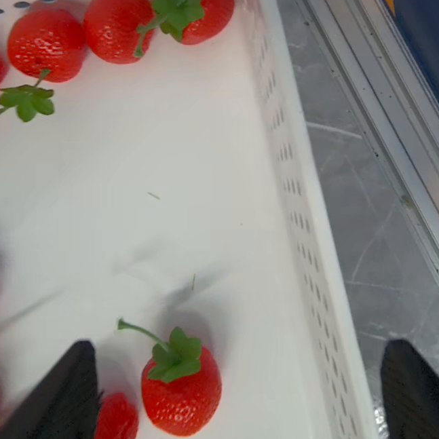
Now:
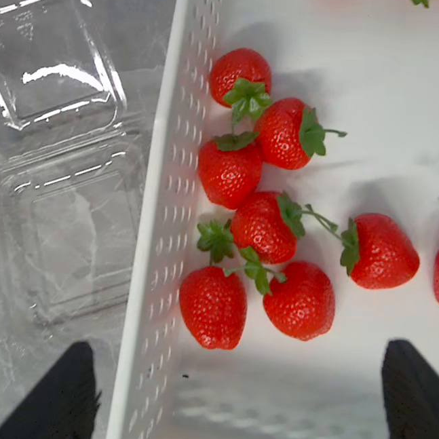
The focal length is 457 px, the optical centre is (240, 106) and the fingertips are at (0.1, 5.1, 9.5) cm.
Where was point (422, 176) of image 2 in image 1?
[122, 284]
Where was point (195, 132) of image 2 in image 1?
out of view
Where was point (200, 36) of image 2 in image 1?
out of view
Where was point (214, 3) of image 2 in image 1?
out of view
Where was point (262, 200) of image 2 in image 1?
out of view
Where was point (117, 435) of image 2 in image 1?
out of view
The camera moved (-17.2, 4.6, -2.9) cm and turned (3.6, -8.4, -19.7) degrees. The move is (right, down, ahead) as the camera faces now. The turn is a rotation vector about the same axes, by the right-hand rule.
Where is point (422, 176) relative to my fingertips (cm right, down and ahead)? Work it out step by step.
Match in image 1: (122, 284)
Lens distortion: small
Corrected for the turn = (122, 284) rotated by (-3.6, 8.4, 19.7) degrees = (132, 271)
Shift in x = 132 - 422 = -290 px
Pixels from centre = 132 - 240 = -108 px
Depth = (focal length * move right - pixels from centre * move ahead) / shift = (457 * (-17.2) - (-108) * (-2.9)) / (-290) = (-7860.4 - 313.2) / (-290) = -8173.6 / (-290) = 28.2 cm
Right of the camera: about 11.2 cm
Down from the camera: about 4.0 cm
From the fingertips = (right, down, depth) - fingertips = (11.2, 4.0, 28.2) - (0.1, 5.1, 9.5) = (11.1, -1.1, 18.7) cm
Between the fingers? no
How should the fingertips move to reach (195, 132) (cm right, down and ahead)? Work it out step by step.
Match in image 1: out of view, so can't triangulate
Estimated depth: about 27.3 cm
Right of the camera: about -2.7 cm
Down from the camera: about 1.4 cm
From the fingertips = (right, down, depth) - fingertips = (-2.7, 1.4, 27.3) - (0.1, 5.1, 9.5) = (-2.8, -3.7, 17.8) cm
Between the fingers? no
